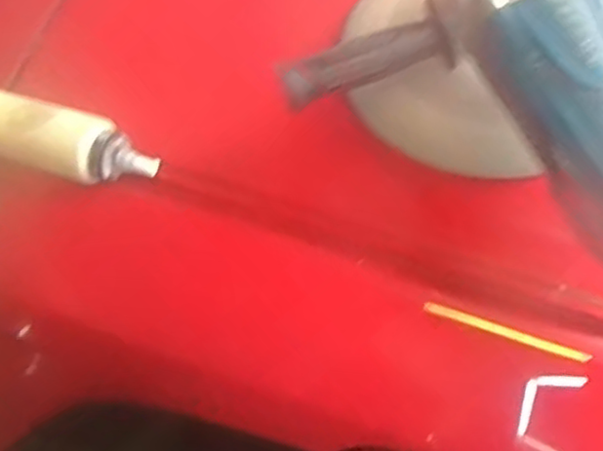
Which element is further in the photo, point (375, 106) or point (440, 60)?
point (375, 106)

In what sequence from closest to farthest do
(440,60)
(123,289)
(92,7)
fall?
(440,60) < (123,289) < (92,7)

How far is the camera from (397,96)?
54.8 centimetres

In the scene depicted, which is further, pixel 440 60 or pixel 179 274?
pixel 179 274

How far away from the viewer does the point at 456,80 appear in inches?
21.28

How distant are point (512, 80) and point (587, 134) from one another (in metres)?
0.06

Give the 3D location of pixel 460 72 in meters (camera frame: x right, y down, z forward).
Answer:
(0.126, -0.121, 0.538)

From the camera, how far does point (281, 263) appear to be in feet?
1.79

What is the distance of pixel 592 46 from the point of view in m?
0.39

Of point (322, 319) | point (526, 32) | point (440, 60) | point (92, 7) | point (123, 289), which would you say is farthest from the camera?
point (92, 7)

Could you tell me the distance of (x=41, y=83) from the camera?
0.67 meters

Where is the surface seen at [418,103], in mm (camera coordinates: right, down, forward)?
(94, -99, 551)

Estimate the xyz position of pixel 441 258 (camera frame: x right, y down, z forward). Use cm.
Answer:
(10.5, 2.5, 51.3)

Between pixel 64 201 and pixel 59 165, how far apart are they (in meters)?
0.03

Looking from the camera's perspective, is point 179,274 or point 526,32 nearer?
point 526,32

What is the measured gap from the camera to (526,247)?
494 millimetres

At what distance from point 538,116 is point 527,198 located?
0.347 feet

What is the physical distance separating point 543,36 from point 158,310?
367 millimetres

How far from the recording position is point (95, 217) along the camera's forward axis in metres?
0.58

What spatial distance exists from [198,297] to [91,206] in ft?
0.39

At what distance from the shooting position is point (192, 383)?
0.57m

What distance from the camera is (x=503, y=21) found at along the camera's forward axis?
41.7 cm
